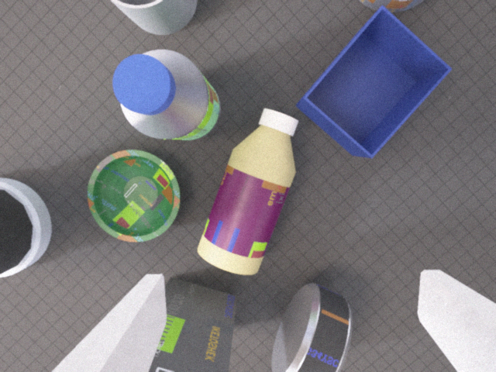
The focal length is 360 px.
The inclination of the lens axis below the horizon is 83 degrees.
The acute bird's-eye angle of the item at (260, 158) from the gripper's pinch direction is 69 degrees.
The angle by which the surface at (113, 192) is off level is 33 degrees.
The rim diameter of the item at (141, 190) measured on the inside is 7.1 cm.
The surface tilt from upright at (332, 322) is 43 degrees.
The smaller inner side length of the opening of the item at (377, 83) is 6.5 cm.
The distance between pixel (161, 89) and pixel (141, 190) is 16.5 cm.
